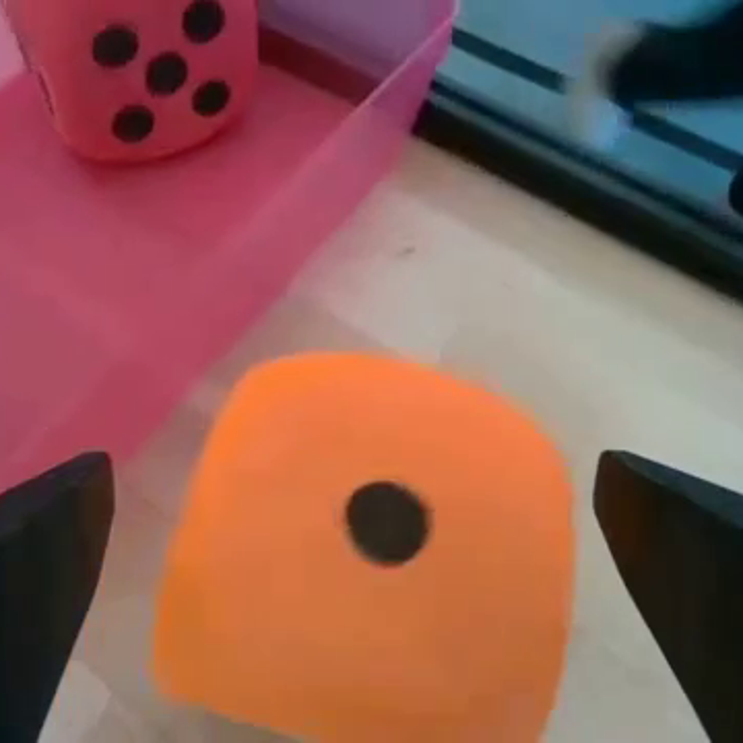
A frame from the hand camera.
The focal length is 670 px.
In the wrist camera view, aligning the jaws with the red die at column 145, row 62 takes a move of 0.070 m to the left and 0.076 m up.
The red die at column 145, row 62 lies ahead of the gripper tips, along the gripper axis, by 0.184 m.
